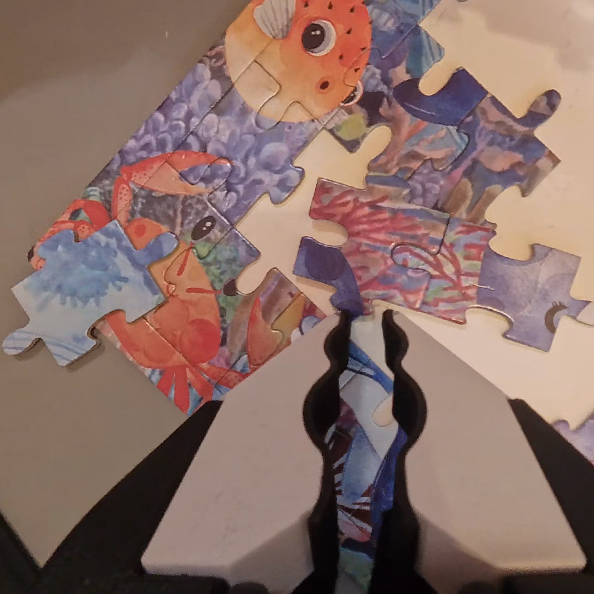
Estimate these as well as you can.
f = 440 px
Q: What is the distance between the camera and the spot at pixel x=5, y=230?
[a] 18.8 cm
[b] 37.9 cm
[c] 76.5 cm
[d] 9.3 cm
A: a
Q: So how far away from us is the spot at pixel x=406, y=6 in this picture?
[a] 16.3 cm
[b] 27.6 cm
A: a
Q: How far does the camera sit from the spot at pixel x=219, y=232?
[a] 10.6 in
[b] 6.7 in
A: b
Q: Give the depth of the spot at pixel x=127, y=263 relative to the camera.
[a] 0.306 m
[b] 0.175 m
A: b
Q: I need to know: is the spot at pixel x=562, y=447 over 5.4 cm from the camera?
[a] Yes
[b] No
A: a
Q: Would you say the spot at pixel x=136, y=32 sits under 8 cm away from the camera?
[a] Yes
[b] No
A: b
